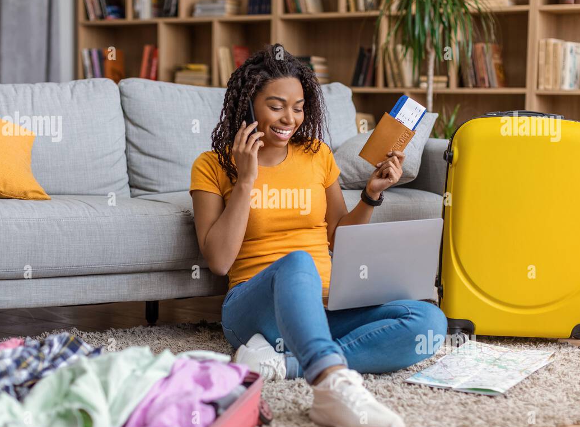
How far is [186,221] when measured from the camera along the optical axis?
2200 millimetres

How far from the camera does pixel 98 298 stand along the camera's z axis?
2.12m

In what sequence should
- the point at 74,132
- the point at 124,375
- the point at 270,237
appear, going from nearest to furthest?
the point at 124,375, the point at 270,237, the point at 74,132

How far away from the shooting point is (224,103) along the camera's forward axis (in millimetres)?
1918

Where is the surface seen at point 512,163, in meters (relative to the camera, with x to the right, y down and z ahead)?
(0.57, -0.13, 2.11)

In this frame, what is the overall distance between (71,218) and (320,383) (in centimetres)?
93

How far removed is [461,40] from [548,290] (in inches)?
85.4

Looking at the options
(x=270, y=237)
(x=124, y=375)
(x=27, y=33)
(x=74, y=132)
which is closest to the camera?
(x=124, y=375)

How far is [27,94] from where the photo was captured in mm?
2573

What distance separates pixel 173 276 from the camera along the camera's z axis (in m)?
2.21

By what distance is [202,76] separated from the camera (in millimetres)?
4557

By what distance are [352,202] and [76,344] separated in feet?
4.15

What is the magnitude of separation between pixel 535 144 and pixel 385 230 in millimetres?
591

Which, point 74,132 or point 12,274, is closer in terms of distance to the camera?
point 12,274

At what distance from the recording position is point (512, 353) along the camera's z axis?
203cm

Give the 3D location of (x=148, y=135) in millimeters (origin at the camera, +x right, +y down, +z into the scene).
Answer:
(-461, -255, 2679)

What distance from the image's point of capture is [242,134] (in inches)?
71.0

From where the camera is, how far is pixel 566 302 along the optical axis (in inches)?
83.6

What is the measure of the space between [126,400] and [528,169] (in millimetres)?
1268

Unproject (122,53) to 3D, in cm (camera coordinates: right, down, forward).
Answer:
(-102, -97, 498)

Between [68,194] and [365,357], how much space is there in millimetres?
1172

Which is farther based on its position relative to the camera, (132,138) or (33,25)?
(33,25)

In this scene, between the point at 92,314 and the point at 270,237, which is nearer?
the point at 270,237
